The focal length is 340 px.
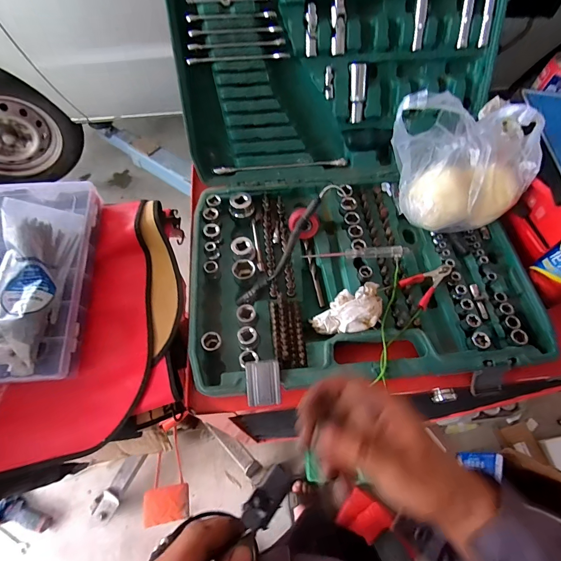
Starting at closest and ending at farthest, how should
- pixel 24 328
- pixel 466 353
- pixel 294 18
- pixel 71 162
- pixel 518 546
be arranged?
1. pixel 518 546
2. pixel 24 328
3. pixel 466 353
4. pixel 294 18
5. pixel 71 162

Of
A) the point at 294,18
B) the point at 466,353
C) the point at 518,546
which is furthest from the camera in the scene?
the point at 294,18

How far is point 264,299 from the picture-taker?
461 mm

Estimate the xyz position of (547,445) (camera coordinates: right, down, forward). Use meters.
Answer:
(1.010, 0.625, 1.264)

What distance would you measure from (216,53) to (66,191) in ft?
0.961

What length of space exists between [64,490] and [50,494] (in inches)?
1.70

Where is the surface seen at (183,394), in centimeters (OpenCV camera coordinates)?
(-12.2, 14.5, 42.5)

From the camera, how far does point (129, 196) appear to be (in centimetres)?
186.7

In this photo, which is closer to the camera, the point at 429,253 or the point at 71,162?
the point at 429,253

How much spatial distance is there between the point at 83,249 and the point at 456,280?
0.510m

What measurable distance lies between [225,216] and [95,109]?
1.279 meters

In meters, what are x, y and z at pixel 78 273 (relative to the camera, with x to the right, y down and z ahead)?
(-0.261, -0.009, 0.436)

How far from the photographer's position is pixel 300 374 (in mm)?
399

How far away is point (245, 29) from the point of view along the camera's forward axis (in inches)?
18.16

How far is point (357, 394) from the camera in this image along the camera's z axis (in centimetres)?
27.2

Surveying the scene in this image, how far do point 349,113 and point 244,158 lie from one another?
17.8 cm

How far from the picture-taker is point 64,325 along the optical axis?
1.347ft

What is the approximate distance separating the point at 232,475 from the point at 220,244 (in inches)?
42.26

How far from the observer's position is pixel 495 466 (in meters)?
1.004

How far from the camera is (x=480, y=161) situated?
0.430 m

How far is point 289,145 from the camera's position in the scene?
54.0 cm

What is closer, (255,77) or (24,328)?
(24,328)

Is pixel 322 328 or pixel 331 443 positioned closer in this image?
pixel 331 443
